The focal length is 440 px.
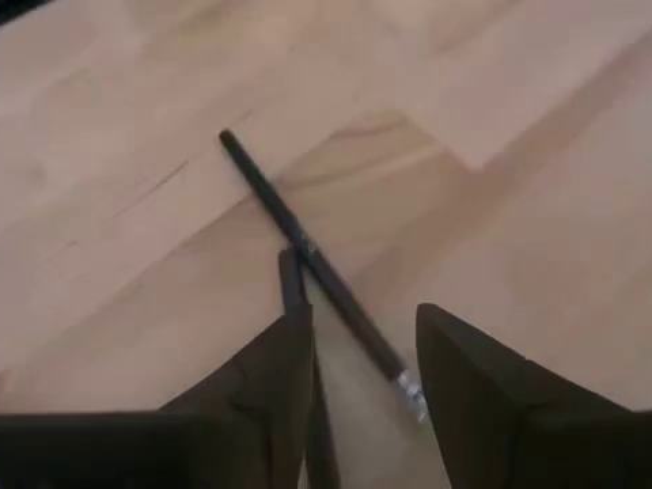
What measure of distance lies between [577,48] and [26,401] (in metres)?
0.233

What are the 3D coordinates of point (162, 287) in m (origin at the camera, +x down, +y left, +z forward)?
(0.014, 0.052, 0.139)

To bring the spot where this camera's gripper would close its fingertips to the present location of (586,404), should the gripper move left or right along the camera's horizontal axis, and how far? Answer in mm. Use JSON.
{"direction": "right", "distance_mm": 26}

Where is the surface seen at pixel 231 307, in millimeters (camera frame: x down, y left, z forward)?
(19, 29, 136)

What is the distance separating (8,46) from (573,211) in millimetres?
239

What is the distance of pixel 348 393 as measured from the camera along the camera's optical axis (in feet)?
0.405

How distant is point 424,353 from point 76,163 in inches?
5.60

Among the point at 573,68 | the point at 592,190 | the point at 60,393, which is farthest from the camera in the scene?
the point at 573,68

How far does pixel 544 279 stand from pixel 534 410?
87 mm

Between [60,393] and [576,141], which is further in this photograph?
[576,141]

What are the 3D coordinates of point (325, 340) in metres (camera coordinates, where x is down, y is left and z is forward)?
(0.028, 0.000, 0.130)

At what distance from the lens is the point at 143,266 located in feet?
0.469

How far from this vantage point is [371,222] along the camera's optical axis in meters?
0.147

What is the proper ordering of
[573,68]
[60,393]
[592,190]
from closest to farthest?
[60,393] → [592,190] → [573,68]

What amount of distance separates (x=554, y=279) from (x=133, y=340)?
13.0cm

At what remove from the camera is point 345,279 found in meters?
0.138

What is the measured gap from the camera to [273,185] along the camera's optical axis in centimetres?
15.4

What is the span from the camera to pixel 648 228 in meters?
0.141

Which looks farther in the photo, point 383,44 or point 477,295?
point 383,44

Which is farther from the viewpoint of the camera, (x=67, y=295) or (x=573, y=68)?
(x=573, y=68)

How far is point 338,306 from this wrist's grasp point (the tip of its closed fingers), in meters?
0.025

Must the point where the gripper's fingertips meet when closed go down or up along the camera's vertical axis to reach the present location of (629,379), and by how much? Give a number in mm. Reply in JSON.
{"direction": "down", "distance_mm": 19}

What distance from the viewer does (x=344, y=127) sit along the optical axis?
0.539ft

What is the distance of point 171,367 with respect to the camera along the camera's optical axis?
0.422 ft

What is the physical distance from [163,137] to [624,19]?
0.195 m

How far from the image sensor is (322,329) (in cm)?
13.2

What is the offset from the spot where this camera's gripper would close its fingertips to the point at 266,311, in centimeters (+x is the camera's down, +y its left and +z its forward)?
(0.2, 2.9, 2.6)
